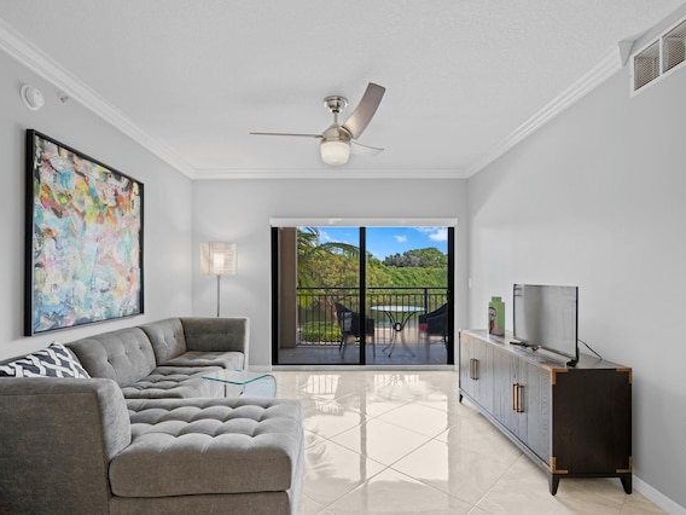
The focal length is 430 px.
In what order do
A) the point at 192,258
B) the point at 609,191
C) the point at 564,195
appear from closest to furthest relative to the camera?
the point at 609,191
the point at 564,195
the point at 192,258

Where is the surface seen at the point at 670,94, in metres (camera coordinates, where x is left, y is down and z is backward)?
(-1.74, -0.86, -2.31)

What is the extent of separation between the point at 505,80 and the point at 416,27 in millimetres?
967

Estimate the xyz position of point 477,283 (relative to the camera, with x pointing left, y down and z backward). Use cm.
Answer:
(-162, 31, -519)

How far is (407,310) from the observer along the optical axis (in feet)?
18.8

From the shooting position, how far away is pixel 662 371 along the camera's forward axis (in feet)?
7.67

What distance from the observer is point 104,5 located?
2090 millimetres

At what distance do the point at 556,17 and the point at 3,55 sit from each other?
9.80ft

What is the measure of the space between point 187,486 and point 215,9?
2.20 meters

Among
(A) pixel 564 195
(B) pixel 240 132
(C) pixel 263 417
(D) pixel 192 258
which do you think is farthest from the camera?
(D) pixel 192 258

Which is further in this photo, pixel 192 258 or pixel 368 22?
pixel 192 258

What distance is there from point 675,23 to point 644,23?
5.5 inches

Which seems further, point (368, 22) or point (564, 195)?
point (564, 195)

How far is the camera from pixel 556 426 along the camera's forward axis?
8.29 feet

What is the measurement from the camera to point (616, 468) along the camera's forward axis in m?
2.51

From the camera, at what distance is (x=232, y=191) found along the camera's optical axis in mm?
5515

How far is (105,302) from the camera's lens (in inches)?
131

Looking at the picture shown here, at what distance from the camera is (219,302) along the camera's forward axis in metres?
5.40

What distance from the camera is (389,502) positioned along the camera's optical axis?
2390mm

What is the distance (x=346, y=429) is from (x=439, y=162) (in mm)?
3213

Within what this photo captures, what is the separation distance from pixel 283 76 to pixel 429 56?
96 centimetres

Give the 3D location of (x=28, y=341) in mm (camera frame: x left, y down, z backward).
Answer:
(1887, 503, -2529)

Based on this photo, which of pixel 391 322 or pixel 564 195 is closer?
pixel 564 195
